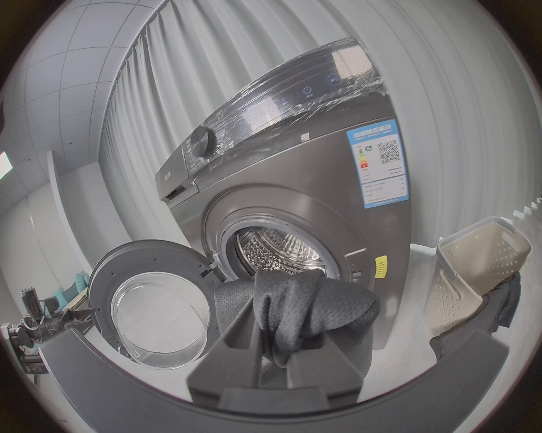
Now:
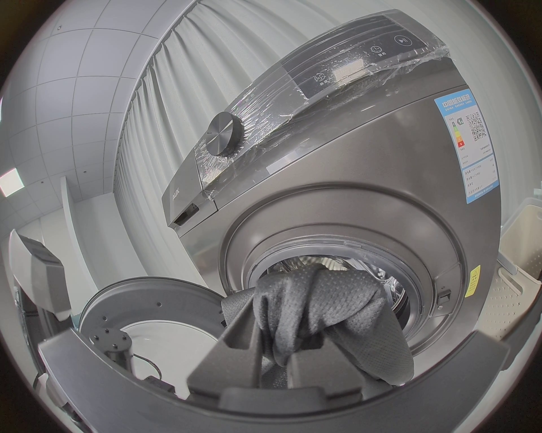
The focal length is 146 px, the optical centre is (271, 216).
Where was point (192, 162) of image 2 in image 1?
[180, 154]
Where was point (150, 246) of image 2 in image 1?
[137, 215]
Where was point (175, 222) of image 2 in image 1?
[167, 197]
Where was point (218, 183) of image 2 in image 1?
[199, 174]
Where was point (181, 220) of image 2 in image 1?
[171, 195]
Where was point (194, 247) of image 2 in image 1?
[180, 216]
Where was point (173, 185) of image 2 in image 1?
[165, 168]
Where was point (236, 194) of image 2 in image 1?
[211, 183]
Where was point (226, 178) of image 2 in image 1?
[205, 171]
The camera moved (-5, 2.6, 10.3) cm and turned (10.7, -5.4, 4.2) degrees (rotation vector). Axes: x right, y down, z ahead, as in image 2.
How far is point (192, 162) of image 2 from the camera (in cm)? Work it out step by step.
Match in image 1: (180, 154)
Lens distortion: too large to triangulate
Depth ≈ 23.8 cm
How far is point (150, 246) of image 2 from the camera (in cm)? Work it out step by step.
Match in image 1: (137, 215)
Lens distortion: too large to triangulate
Depth ≈ 182.9 cm
